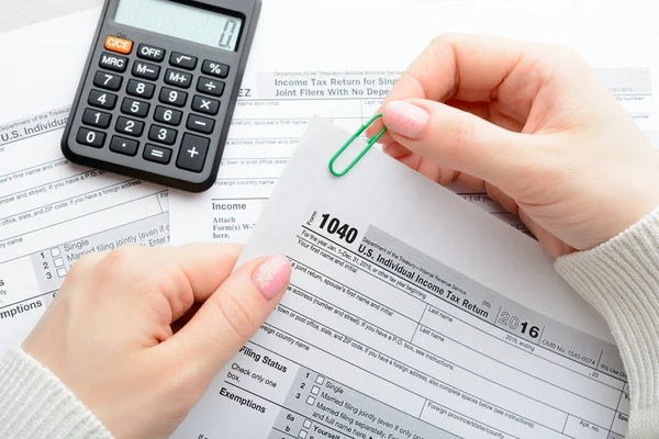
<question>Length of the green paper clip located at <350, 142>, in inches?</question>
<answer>Approx. 1.2 inches.</answer>
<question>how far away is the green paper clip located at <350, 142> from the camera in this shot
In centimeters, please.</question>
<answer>Approx. 40.6 centimeters.</answer>
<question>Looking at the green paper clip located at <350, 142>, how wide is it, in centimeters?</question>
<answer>Approx. 0.9 centimeters.</answer>
